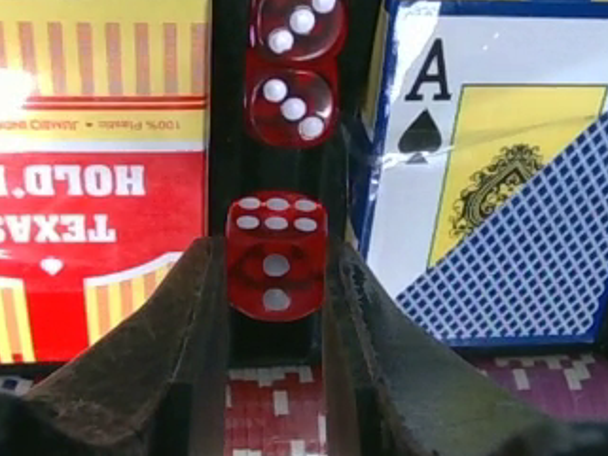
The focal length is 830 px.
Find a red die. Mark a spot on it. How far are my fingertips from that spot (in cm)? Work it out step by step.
Where the fingertips would meet: pixel (273, 303), depth ≈ 14.8 cm
Red die: pixel (277, 245), depth ≈ 14.2 cm
Forward = object depth − fingertip depth = 14.2 − 14.8 = -0.6 cm
Right of the fingertips ≈ 0.1 cm
Down from the fingertips ≈ -1.1 cm
Total distance = √(forward² + right² + down²) = √((-0.6)² + 0.1² + (-1.1)²) = 1.3 cm
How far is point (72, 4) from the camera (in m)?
0.14
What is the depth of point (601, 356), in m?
0.21
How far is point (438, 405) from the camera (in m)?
0.07
